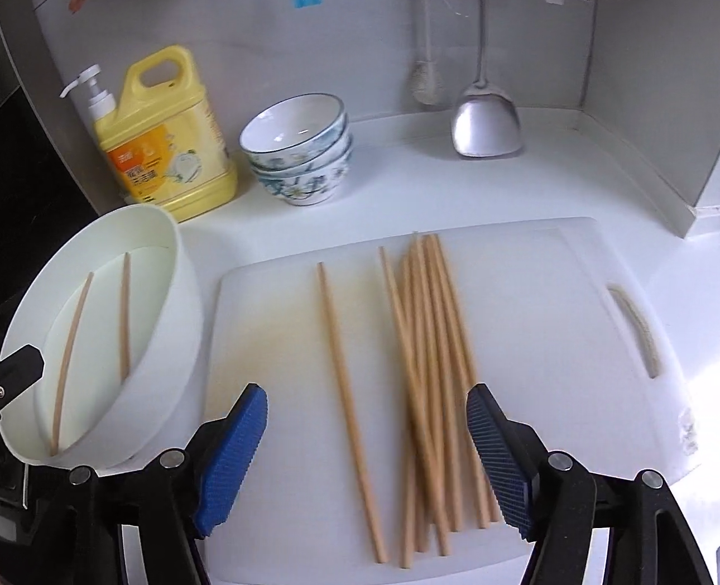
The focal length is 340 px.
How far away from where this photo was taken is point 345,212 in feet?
1.208

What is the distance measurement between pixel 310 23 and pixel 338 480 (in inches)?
18.15

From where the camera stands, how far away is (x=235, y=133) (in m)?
0.412

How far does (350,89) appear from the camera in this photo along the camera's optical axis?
1.297 ft

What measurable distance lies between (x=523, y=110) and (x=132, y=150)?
1.749 ft

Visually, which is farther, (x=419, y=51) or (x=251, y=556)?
(x=419, y=51)

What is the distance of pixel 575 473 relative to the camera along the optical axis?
62mm

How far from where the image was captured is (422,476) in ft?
0.615

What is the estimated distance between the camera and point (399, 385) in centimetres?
22.9

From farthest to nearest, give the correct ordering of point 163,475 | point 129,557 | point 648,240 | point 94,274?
1. point 94,274
2. point 648,240
3. point 129,557
4. point 163,475

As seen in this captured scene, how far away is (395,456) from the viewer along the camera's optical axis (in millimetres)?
200

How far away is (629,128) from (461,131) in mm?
272

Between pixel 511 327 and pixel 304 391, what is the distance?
6.37 inches

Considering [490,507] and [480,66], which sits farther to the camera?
[480,66]

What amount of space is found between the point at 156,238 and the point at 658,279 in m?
0.552

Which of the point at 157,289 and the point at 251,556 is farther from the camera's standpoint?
the point at 157,289

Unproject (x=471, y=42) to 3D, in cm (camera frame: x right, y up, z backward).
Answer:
(14.3, 33.2, -34.7)

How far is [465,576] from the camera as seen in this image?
0.147m

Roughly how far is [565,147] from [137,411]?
23.40 inches

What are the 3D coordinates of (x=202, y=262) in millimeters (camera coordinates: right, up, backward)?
(-177, 35, -357)

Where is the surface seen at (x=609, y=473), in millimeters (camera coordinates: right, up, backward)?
(170, -120, -163)

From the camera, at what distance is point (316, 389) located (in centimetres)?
23.6

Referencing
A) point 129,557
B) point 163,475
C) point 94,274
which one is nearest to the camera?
point 163,475
